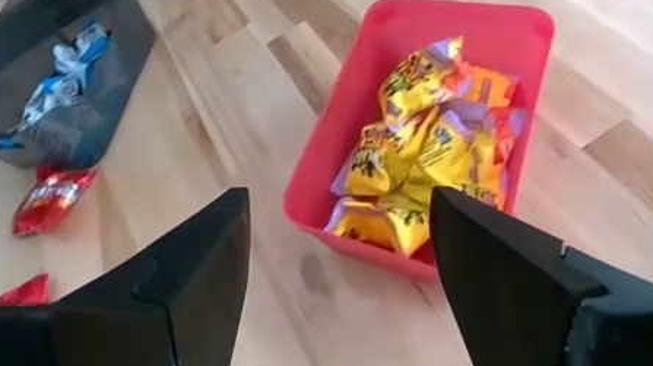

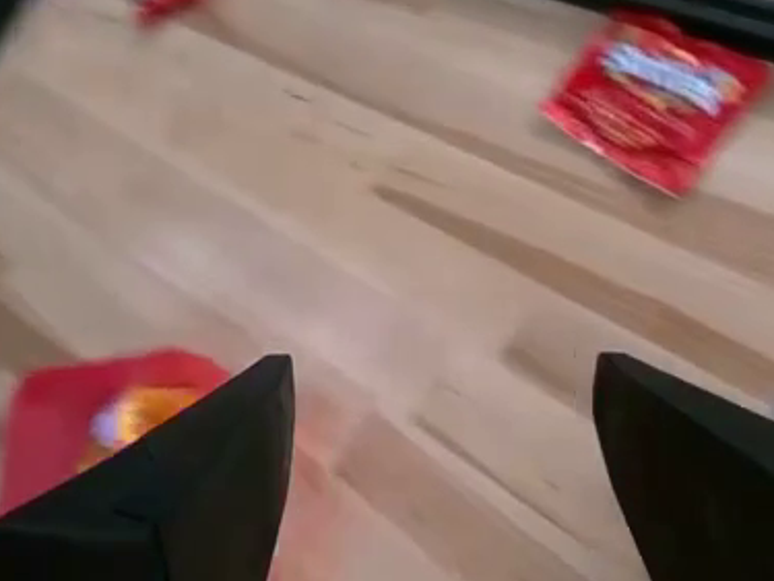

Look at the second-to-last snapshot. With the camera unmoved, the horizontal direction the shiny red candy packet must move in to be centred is right.
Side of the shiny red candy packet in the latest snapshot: right.
